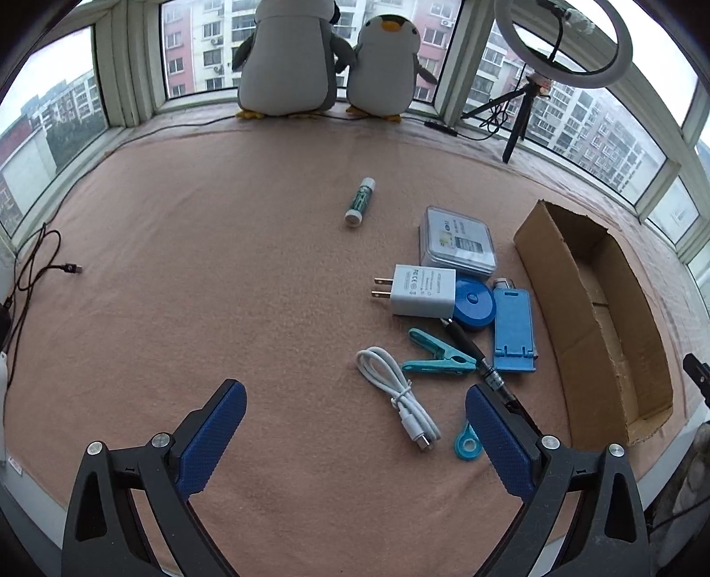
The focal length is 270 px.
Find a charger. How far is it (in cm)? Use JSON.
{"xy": [422, 291], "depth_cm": 19.0}
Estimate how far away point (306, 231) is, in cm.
24.2
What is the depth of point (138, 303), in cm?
17.9
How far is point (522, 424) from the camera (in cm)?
7.3
